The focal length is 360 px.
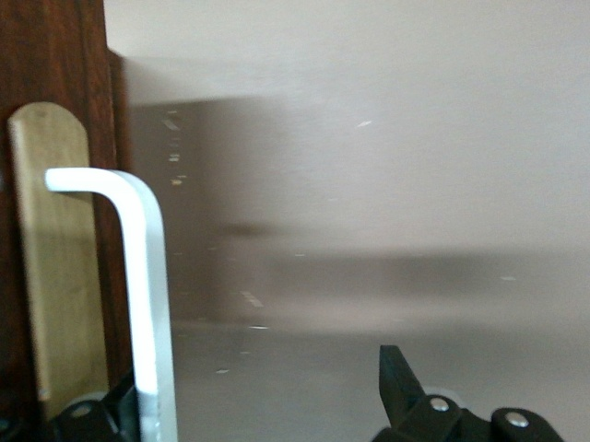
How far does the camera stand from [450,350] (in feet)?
0.82

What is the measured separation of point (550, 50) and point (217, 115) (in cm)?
21.7

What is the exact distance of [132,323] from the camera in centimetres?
11.0

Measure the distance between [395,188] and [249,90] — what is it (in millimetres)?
121

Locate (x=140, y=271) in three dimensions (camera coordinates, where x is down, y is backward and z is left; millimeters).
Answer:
(14, -108, 48)

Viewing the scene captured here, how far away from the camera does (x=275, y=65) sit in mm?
242

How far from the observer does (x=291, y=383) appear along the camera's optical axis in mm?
270

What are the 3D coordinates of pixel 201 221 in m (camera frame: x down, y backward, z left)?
(-0.003, -0.263, 0.071)

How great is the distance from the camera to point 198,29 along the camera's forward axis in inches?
9.68

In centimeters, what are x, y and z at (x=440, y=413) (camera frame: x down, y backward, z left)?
(5.4, -10.1, -4.0)

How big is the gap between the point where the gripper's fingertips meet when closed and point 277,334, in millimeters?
105

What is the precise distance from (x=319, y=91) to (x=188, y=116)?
9.5cm

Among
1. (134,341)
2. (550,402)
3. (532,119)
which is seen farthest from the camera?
(550,402)

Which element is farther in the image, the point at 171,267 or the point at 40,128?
the point at 171,267

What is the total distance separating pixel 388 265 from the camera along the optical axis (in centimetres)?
24.9

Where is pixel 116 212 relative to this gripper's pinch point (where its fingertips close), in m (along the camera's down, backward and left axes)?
(-0.068, 0.014, 0.066)

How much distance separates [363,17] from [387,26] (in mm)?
16

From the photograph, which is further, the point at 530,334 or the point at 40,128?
the point at 530,334

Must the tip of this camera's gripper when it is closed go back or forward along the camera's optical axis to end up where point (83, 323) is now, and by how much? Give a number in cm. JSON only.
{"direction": "back", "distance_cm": 3.4}

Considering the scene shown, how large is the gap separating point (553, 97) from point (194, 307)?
0.28 metres

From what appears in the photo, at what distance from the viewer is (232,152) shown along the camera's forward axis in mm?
254

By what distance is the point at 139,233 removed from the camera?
4.21 inches

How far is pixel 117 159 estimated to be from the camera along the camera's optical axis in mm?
263

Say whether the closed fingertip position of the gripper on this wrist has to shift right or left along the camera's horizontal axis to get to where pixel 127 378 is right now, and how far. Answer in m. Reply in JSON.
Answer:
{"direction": "left", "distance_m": 0.049}

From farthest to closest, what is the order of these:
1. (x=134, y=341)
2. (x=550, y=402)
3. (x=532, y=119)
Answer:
(x=550, y=402), (x=532, y=119), (x=134, y=341)

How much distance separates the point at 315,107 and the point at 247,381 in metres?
0.21
